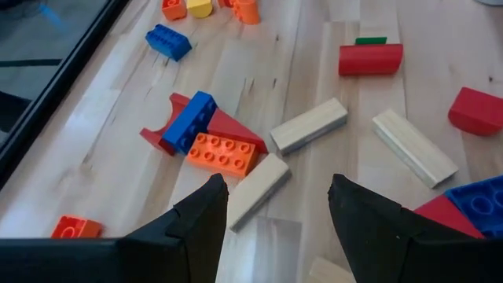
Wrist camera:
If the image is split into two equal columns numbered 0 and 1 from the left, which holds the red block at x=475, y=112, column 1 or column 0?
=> Column 1.
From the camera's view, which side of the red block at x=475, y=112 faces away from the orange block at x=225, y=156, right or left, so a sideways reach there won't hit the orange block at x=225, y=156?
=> Right.
